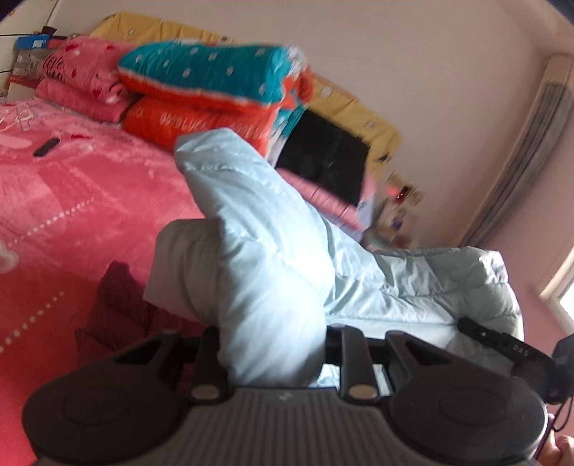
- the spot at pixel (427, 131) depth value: 1.246 m
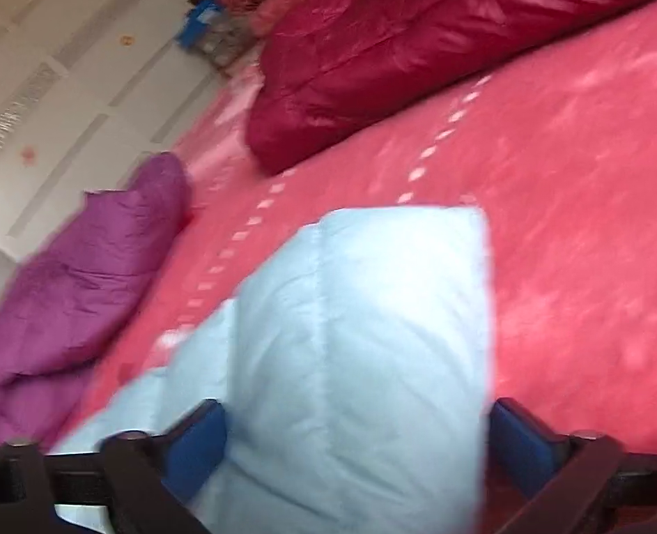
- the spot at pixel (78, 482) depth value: 0.080 m
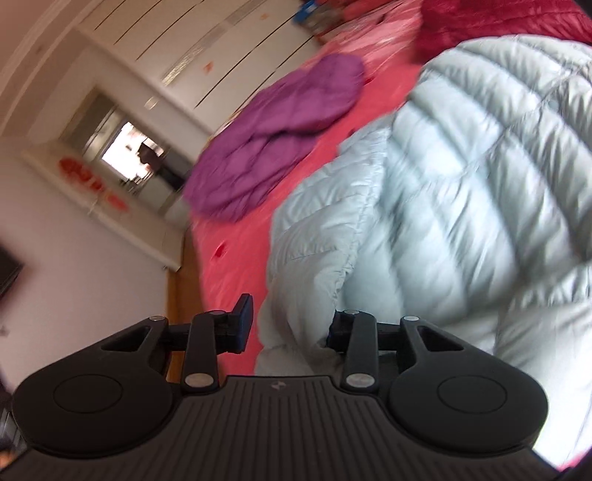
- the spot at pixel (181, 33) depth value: 1.750 m
